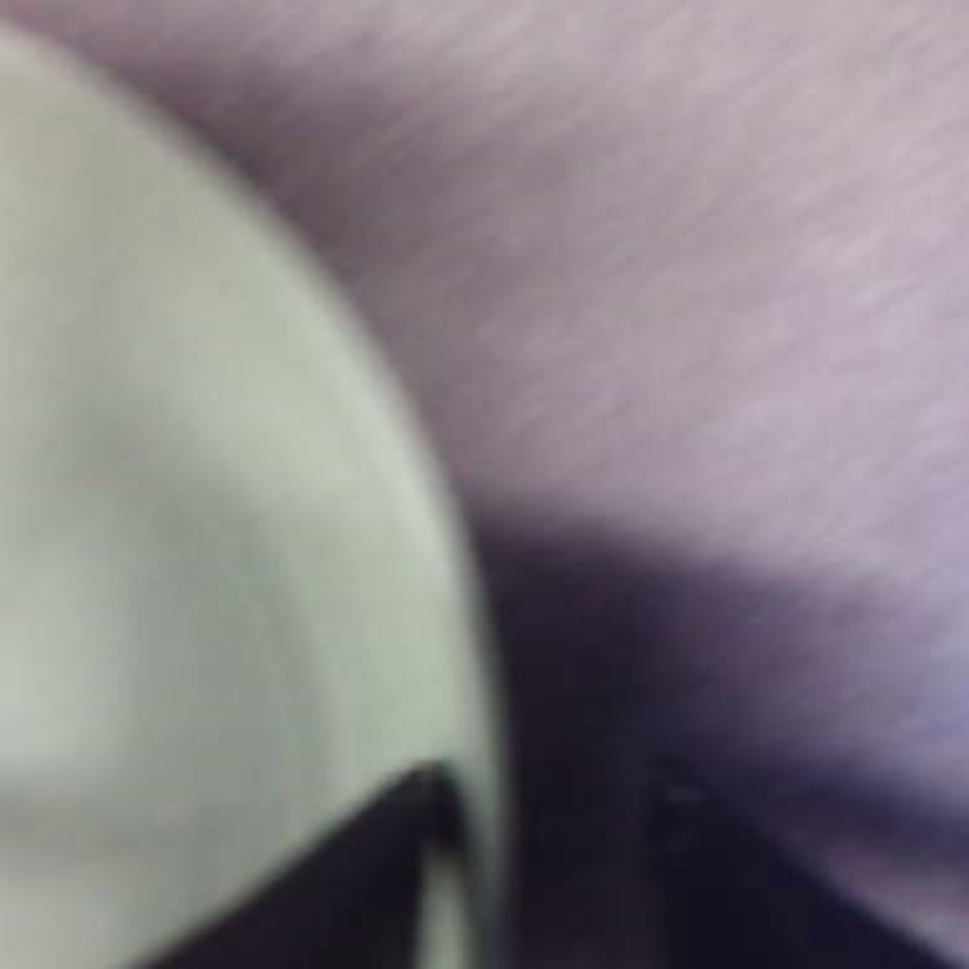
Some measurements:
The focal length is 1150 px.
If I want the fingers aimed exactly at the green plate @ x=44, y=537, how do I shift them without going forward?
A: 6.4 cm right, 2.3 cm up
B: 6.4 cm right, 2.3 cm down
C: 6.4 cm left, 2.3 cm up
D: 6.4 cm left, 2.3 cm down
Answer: C
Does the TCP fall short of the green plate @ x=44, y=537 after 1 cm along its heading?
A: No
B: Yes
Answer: B
